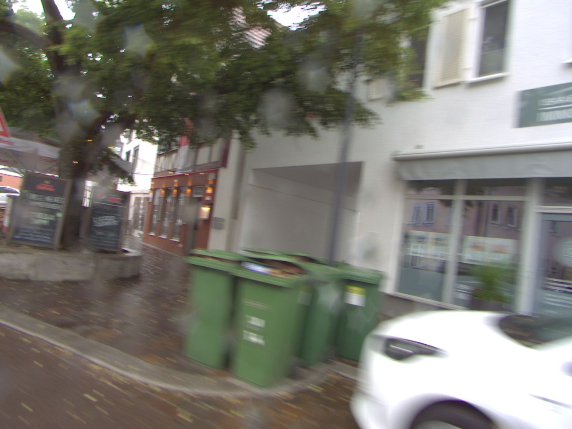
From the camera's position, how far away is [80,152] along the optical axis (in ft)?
23.7

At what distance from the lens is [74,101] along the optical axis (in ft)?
22.3

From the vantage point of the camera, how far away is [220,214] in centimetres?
1105

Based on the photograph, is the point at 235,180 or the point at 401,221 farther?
the point at 235,180

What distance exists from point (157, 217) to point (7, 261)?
9.41 meters

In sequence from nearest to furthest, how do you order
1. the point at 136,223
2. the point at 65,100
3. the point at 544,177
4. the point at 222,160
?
the point at 544,177
the point at 65,100
the point at 222,160
the point at 136,223

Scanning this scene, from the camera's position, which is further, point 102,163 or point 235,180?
point 235,180

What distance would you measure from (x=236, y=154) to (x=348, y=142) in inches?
277

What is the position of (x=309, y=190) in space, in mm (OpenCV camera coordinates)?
(793, -800, 12314)

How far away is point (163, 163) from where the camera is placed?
1503 centimetres

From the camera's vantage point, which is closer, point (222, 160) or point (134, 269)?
point (134, 269)

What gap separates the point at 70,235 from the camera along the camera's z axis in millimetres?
7153

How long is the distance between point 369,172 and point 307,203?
4.68 metres

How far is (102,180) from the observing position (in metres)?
11.9

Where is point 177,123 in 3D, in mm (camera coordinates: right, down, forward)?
(-2114, -1700, 6804)

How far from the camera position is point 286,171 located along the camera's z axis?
10.3 meters

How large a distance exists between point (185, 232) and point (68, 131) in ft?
19.0

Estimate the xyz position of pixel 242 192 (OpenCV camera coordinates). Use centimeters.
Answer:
(-135, -67, 1089)

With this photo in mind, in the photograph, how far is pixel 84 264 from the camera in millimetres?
6113

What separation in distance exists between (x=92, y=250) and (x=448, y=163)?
701cm

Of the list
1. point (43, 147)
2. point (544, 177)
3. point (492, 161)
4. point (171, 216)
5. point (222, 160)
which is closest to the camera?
point (544, 177)

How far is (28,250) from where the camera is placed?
5.93m

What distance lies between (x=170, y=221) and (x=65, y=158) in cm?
656
